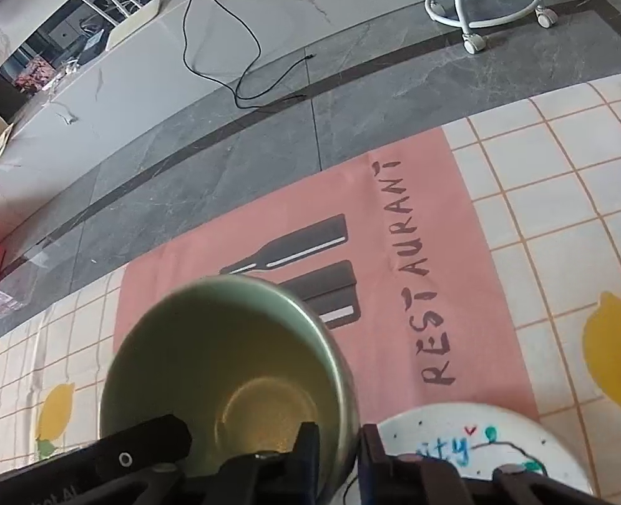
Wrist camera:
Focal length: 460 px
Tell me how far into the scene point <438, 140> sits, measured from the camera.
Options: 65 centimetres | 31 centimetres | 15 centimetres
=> 31 centimetres
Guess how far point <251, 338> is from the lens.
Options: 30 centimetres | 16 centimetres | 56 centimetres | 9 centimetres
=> 16 centimetres
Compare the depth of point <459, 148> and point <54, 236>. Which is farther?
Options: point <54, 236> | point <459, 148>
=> point <54, 236>
